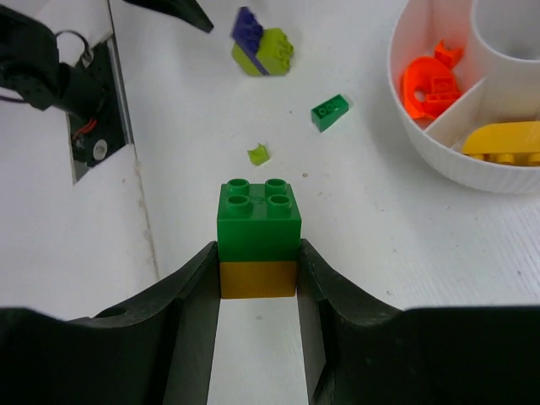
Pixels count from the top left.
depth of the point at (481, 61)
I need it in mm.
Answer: 170
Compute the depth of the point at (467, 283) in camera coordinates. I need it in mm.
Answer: 247
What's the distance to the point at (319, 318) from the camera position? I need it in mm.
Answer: 75
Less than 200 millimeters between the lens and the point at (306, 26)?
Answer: No.
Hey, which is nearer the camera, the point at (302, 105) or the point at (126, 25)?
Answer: point at (302, 105)
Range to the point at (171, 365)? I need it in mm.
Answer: 71
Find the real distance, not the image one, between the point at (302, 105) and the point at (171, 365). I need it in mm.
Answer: 303
